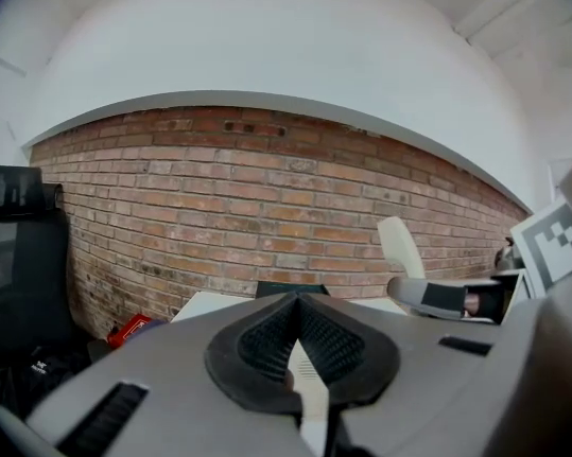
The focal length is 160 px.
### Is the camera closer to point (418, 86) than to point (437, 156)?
yes

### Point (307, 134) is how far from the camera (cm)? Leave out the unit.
52.6

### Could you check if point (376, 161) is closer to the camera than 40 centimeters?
no

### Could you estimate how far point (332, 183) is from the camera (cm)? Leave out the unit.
55.5

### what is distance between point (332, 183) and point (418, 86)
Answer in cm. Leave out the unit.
56.7

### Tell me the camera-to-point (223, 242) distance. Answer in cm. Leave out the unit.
56.5

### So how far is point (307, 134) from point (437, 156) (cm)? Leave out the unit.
68.5

